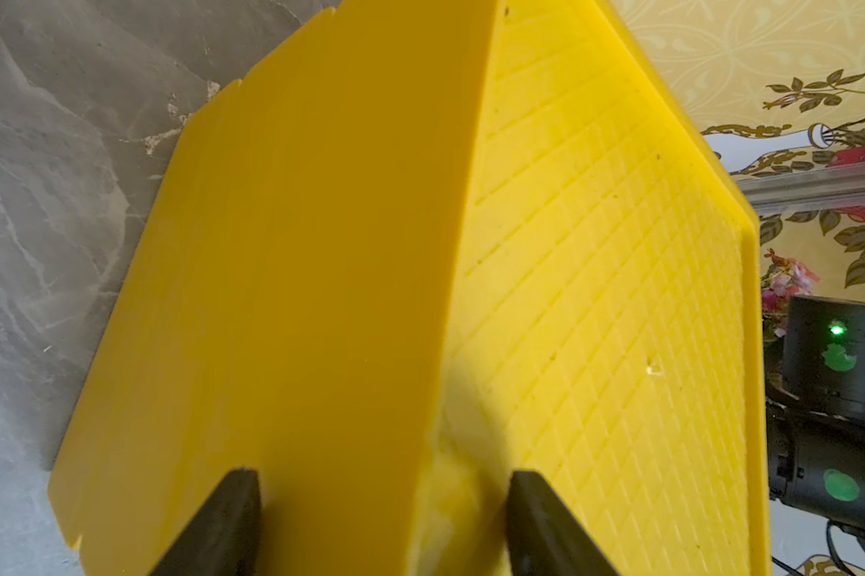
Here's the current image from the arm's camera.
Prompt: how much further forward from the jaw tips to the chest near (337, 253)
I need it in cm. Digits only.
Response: 3.6

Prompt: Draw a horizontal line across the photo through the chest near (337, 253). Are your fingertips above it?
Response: No.

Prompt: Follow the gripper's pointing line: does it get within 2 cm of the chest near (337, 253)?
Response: No.

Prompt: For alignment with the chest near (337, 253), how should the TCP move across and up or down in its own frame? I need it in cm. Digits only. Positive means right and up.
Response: -0.8, 3.1

